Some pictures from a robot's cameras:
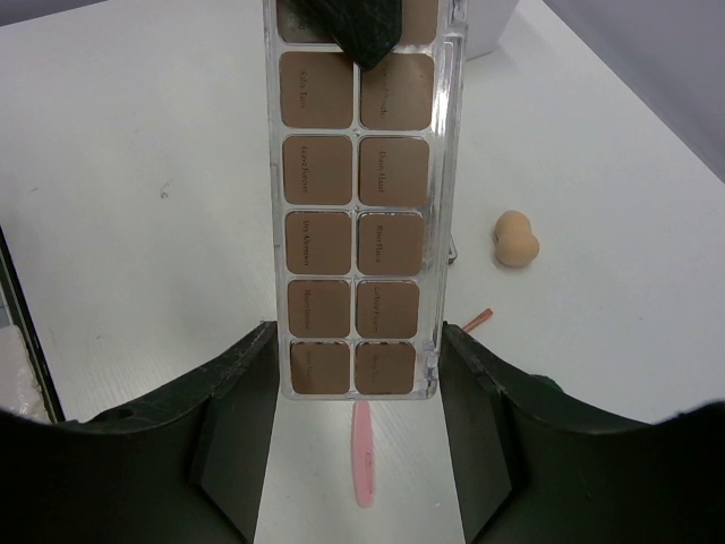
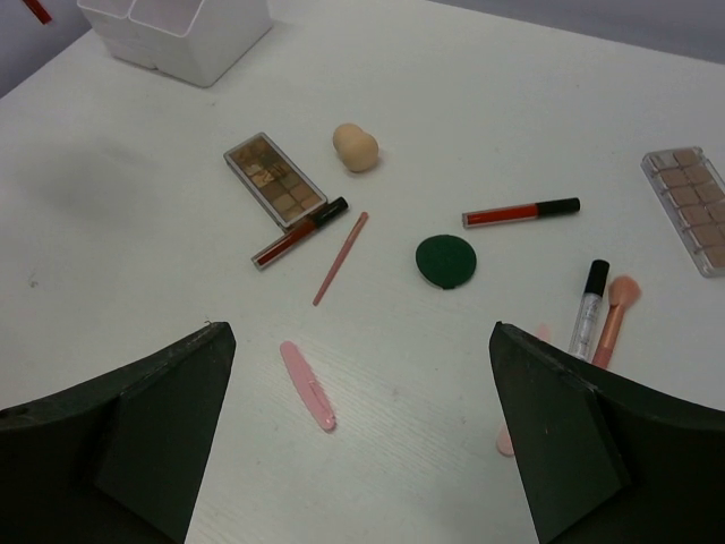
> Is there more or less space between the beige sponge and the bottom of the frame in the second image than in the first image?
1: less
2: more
2
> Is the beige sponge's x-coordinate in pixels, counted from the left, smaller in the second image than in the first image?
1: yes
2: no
1
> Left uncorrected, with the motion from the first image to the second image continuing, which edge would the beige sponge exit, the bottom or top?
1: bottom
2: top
2
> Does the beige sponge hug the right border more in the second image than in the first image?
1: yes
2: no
2
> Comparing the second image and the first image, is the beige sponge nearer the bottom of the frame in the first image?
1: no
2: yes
2
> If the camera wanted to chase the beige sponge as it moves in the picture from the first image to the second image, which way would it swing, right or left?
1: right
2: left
2
